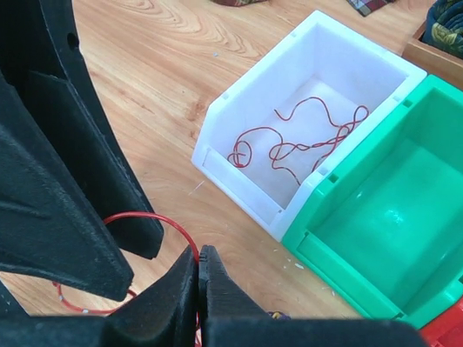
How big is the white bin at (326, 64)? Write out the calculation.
Real size ≈ 18.4 cm
Opposite edges: (226, 193), (364, 37)
Size in pixels = sqrt((364 - 226)^2 + (193 - 37)^2) = 208 px
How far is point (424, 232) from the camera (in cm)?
33.6
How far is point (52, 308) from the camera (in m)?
0.379
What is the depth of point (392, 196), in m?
0.352
